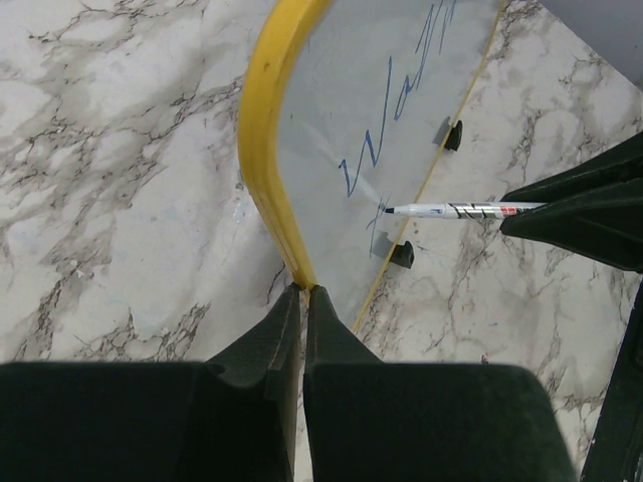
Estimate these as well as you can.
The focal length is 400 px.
From this vantage point, how far off is the point at (19,109)?
A. 48 cm
B. 30 cm
C. 75 cm
D. 19 cm
B
Estimate depth: the point at (431,192).
A. 40 cm
B. 61 cm
C. 93 cm
A
Give me the range from the camera to the point at (275,407).
A. 7 cm
B. 4 cm
A
Does the point at (213,177) lie farther from the camera than the point at (518,50)?
A. Yes
B. No
B
What's the camera's distance to the point at (94,274)?
A. 180 cm
B. 98 cm
C. 29 cm
D. 54 cm
C
Looking at this photo, what's the depth of the point at (517,202)?
A. 41 cm
B. 74 cm
C. 13 cm
D. 23 cm
D
Tell me the distance between the point at (213,177) and the point at (431,192).
A. 9 cm
B. 21 cm
C. 13 cm
D. 5 cm
B
